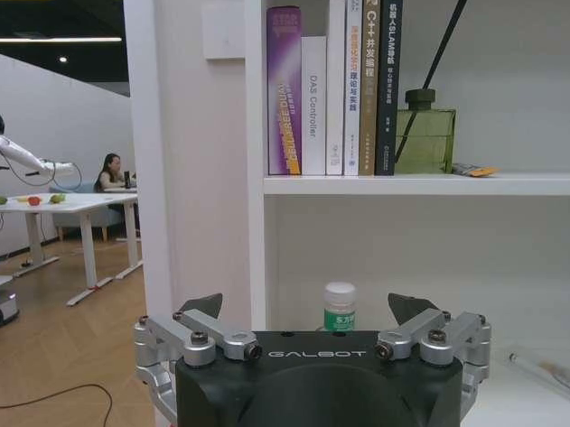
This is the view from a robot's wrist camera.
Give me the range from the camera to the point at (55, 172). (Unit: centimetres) Close to 247.5 cm.
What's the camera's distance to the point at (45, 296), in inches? I'd say 110.1 in.
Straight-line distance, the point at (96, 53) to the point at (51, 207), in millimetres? ~3825 mm
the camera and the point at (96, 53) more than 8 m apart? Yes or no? No.
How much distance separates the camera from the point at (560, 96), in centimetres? The point at (560, 96) sits about 60.0 cm away.
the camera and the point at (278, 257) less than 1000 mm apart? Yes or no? Yes.
